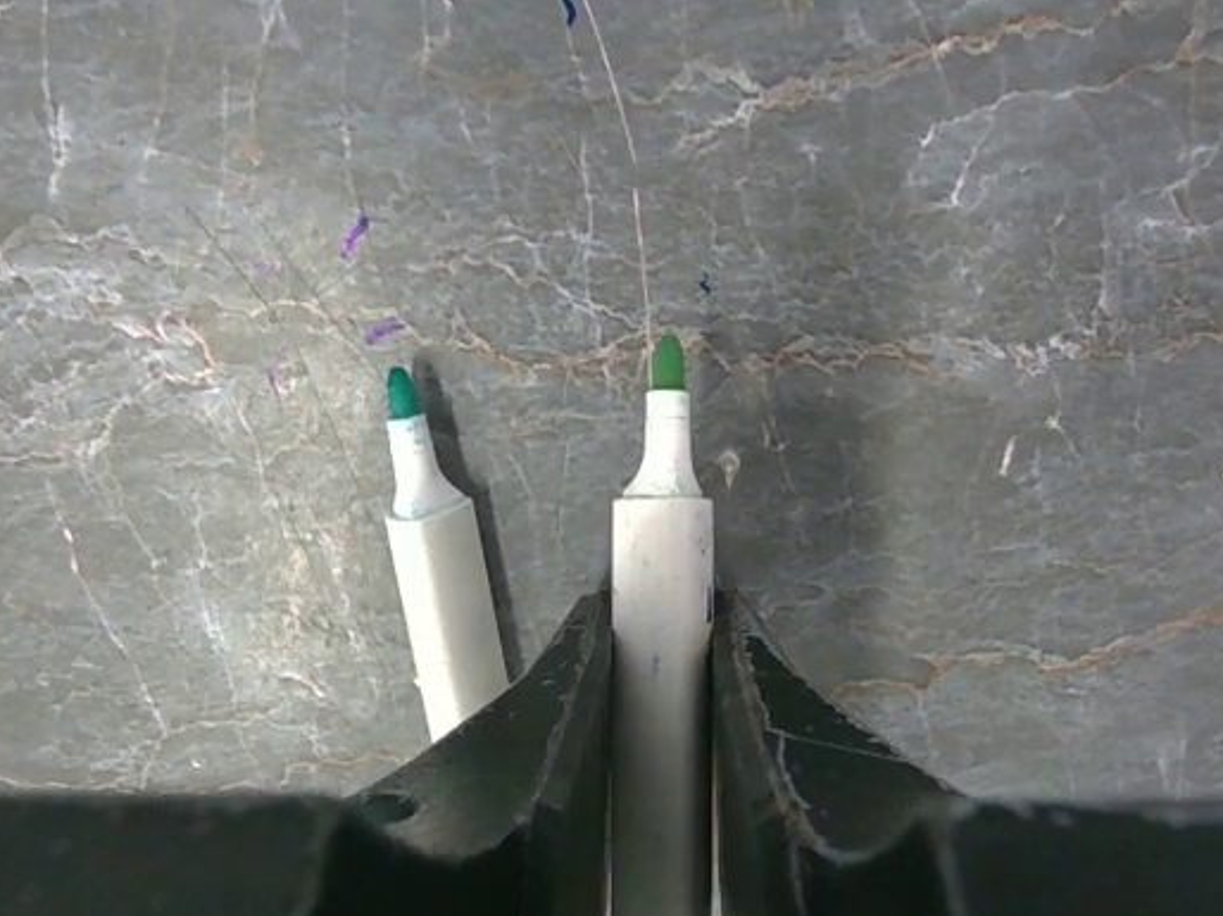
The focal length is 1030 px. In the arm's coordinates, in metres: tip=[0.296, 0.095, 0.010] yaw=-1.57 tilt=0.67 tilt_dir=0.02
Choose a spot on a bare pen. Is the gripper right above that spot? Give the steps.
Bare pen: at (662, 517)
Spot straight below the gripper: (664, 611)
Error right in the image ~ 0.001 m
Error up in the image ~ 0.018 m
Image right, in the arm's axes = (cos(yaw), sin(yaw)) = (cos(-1.57), sin(-1.57)) = (0.001, -1.000)
Image up, in the arm's axes = (-sin(yaw), cos(yaw)) = (1.000, 0.001)
Move = error right * image right + error up * image up = 0.001 * (0.001, -1.000) + 0.018 * (1.000, 0.001) = (0.018, -0.001) m
New position = tip + move = (0.296, 0.095) + (0.018, -0.001) = (0.314, 0.094) m
Length of the move = sqrt(0.018**2 + (-0.001)**2) = 0.018 m
Lined up (within 0.02 m)? 0.018 < 0.02, so yes
